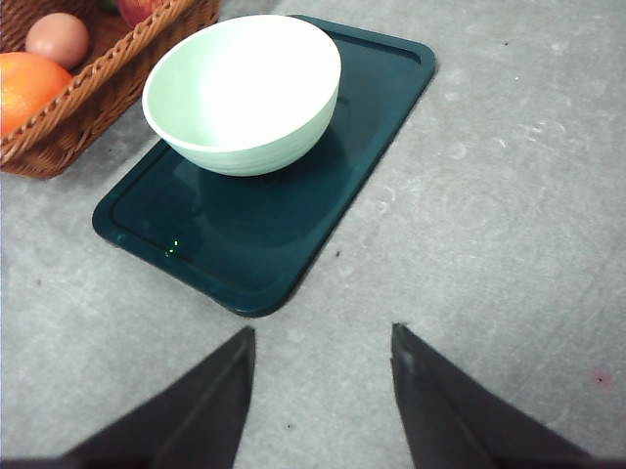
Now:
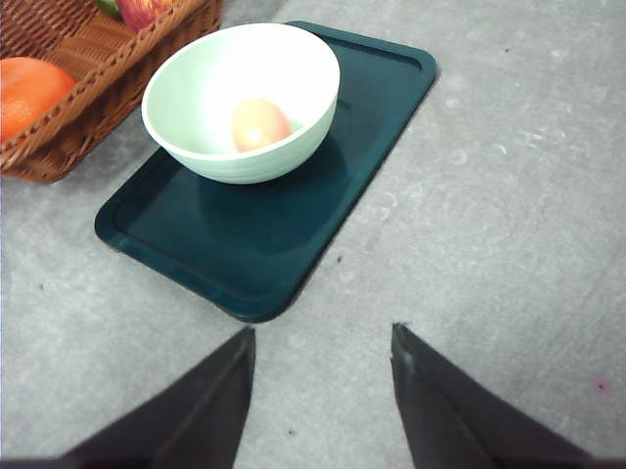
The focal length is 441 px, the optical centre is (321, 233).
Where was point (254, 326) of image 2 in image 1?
[254, 324]
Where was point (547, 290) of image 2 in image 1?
[546, 284]
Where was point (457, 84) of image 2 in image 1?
[456, 78]
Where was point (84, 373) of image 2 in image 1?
[83, 368]
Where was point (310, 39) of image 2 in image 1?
[311, 31]
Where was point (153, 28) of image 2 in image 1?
[150, 22]
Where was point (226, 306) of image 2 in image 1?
[225, 300]
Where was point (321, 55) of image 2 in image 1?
[322, 47]
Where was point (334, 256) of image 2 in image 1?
[332, 250]
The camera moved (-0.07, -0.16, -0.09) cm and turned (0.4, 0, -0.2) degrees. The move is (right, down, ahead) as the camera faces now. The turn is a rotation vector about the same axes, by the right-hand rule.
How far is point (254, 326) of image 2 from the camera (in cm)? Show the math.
In image 1: (254, 324)
Lens distortion: small
Corrected for the turn = (254, 324) rotated by (-0.4, 0, 0.2) degrees = (254, 327)
Shift in y = 327 - 326 = 1 px, too small to triangulate
Estimated depth ≈ 26.9 cm
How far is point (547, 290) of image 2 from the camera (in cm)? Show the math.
In image 1: (546, 284)
Lens distortion: small
Corrected for the turn = (546, 284) rotated by (-0.4, 0, 0.2) degrees = (546, 288)
Shift in y = 288 - 290 = -2 px, too small to triangulate
Estimated depth ≈ 26.0 cm
